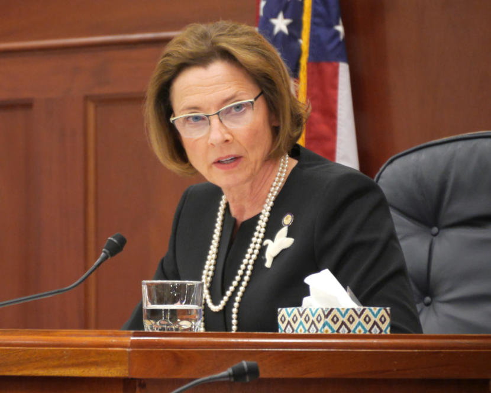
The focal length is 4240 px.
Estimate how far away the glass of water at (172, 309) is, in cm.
672.8
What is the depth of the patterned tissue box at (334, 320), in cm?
657.8
